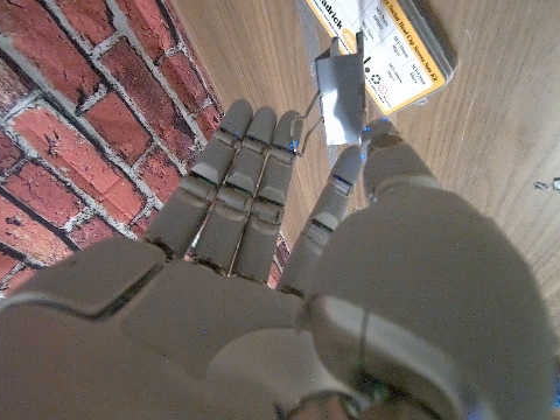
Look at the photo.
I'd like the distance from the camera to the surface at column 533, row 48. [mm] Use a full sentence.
Relative to the camera, the surface at column 533, row 48 sits at a depth of 167 mm.
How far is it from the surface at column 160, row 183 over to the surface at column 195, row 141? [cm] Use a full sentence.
The real-world distance between the surface at column 160, row 183 and the surface at column 195, row 141 is approximately 10.4 cm.
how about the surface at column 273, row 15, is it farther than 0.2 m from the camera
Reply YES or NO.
YES.
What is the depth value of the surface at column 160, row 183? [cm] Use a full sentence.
Measured from the camera, the surface at column 160, row 183 is 45.4 cm away.
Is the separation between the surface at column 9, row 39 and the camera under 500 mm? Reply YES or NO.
YES.
